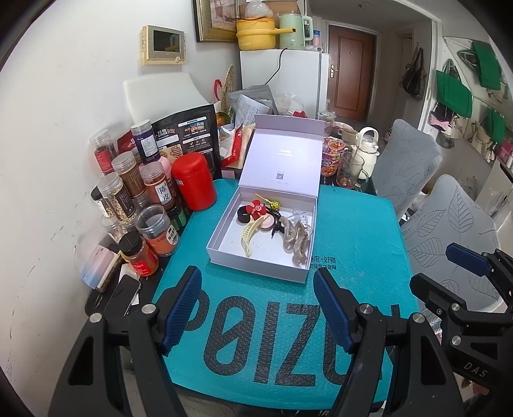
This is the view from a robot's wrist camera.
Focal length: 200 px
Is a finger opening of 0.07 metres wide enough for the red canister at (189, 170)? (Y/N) N.
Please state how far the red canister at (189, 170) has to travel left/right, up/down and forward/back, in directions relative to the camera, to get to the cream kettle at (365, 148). Right by 0.55 metres / up by 0.11 metres / forward by 0.09 metres.
